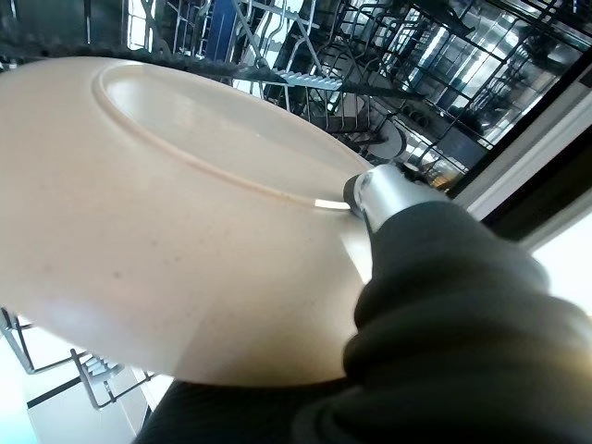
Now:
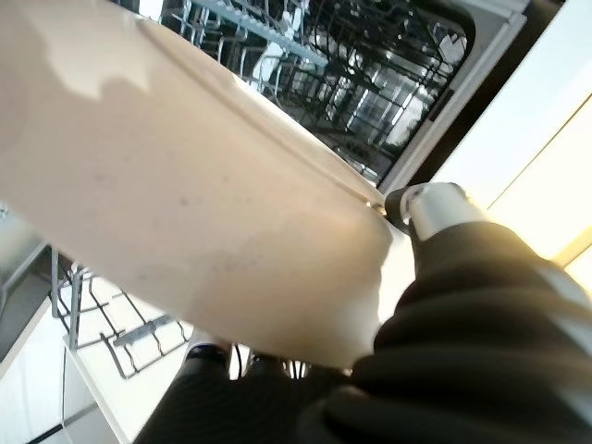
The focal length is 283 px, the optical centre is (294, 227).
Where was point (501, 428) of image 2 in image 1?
on the gripper
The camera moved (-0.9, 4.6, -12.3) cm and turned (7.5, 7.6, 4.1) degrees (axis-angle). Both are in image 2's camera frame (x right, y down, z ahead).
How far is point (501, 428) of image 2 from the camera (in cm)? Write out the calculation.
Match in image 1: it moves with the camera, so can't triangulate
Depth ≈ 3.9 cm
